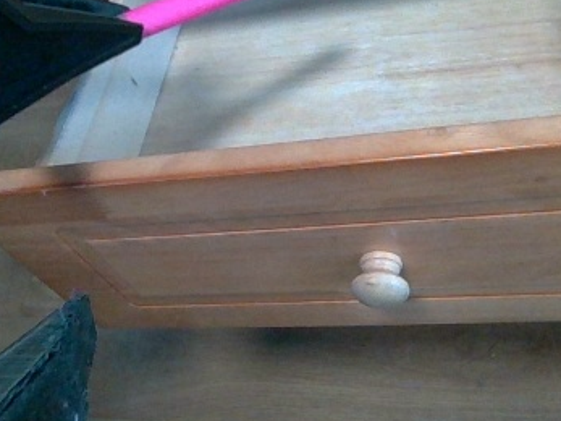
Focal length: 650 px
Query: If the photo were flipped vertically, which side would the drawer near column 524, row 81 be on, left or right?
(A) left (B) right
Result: B
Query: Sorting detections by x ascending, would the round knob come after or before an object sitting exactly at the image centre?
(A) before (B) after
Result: B
